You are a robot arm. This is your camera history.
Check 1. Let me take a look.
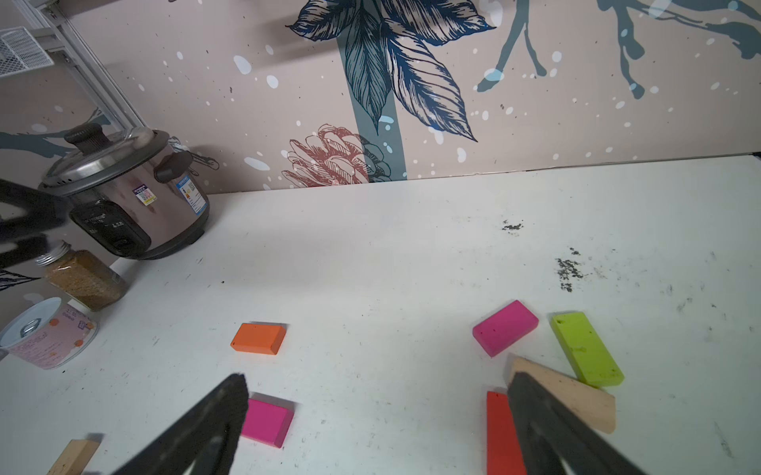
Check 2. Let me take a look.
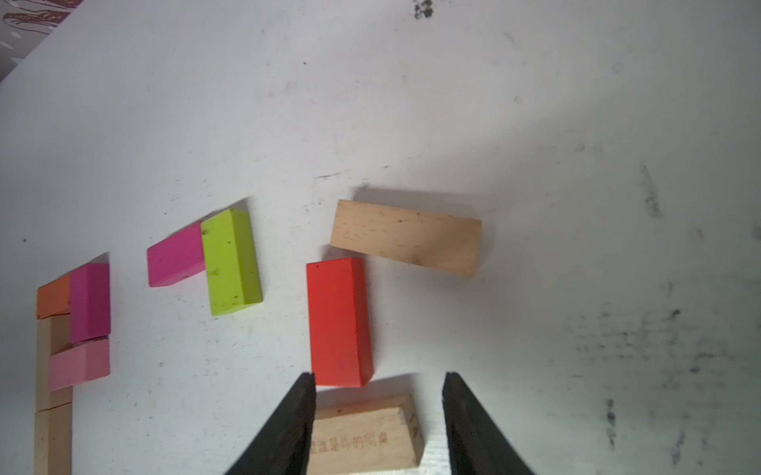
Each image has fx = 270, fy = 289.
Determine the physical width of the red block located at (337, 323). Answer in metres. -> 0.032 meters.
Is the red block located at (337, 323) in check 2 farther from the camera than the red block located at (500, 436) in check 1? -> Nope.
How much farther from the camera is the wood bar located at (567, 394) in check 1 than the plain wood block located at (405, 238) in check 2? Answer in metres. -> 0.091 meters.
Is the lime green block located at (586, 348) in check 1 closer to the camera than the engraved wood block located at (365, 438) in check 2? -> Nope.
